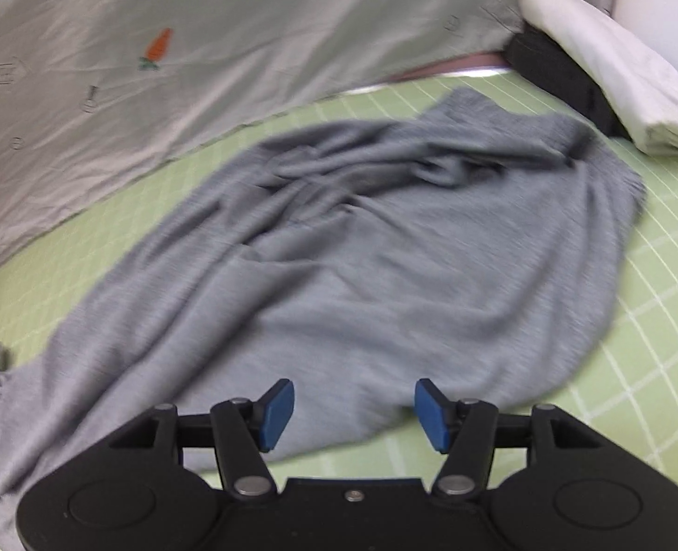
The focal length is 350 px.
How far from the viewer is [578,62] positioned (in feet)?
1.040

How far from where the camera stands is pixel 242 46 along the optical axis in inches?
16.35

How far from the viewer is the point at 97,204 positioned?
0.465 metres

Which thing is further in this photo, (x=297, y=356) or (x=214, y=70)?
(x=214, y=70)

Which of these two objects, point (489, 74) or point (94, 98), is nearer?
point (94, 98)

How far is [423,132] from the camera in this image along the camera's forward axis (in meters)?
0.296

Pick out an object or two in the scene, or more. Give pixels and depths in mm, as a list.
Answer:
- grey sweatpants (396, 255): 239 mm

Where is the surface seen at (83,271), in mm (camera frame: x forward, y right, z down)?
(342, -312, -10)

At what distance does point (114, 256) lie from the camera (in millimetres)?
339

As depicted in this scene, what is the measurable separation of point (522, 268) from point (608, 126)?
1.024ft

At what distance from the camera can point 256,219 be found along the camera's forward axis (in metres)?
0.283

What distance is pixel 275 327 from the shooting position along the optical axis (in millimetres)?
209

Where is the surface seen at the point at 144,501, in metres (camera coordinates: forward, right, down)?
(0.044, -0.034, 0.038)

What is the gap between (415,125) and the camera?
302 mm

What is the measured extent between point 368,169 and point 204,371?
208mm

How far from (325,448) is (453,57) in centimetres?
57.0

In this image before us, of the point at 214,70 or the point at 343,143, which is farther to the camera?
the point at 214,70
